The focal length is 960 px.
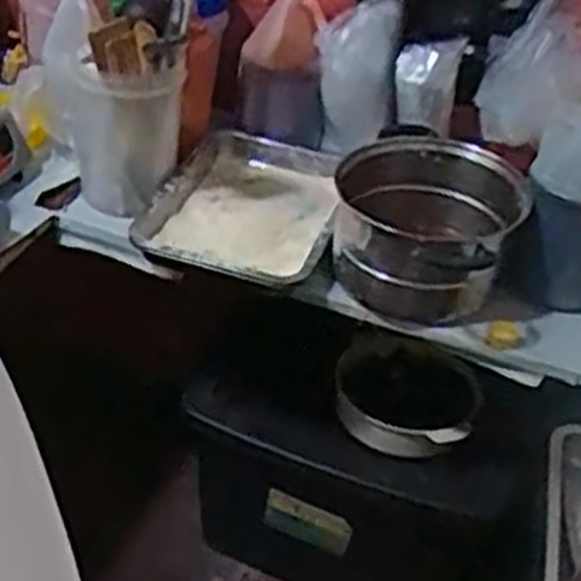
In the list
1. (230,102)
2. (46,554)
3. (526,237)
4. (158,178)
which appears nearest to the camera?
(46,554)

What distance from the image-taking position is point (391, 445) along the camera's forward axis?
1526mm

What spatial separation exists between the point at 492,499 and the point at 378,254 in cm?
45.3

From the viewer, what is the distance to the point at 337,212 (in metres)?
1.30

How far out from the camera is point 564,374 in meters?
1.24

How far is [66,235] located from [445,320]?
563mm

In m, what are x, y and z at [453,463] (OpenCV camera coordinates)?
(0.255, 0.272, 1.522)

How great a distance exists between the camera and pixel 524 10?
4.456 ft

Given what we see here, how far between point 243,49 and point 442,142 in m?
0.38

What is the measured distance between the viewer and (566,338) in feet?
4.21

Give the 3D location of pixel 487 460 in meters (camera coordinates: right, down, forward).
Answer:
(0.304, 0.264, 1.501)

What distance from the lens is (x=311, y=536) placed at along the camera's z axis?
63.09 inches

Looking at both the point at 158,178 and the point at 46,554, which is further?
the point at 158,178

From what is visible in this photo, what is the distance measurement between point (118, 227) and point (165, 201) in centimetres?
8.2

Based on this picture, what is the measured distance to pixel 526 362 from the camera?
4.152ft

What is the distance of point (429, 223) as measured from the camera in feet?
4.25

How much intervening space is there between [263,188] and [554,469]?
0.69 meters

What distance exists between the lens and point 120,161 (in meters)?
1.36

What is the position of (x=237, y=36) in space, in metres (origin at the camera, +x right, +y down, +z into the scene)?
(-0.087, -0.410, 1.586)

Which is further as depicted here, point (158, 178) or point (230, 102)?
point (230, 102)

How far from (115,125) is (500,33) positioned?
1.819ft

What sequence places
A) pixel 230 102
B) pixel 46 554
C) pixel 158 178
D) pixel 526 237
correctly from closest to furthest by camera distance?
pixel 46 554 < pixel 526 237 < pixel 158 178 < pixel 230 102
